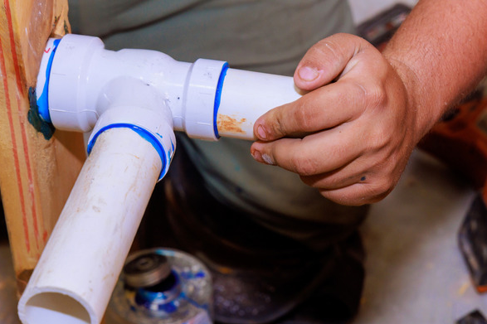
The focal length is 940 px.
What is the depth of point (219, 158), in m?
0.911
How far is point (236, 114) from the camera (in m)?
0.561
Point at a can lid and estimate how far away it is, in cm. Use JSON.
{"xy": [146, 269], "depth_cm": 83.0}
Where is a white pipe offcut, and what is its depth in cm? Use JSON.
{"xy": [95, 229], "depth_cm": 48.9}
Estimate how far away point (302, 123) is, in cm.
55.8
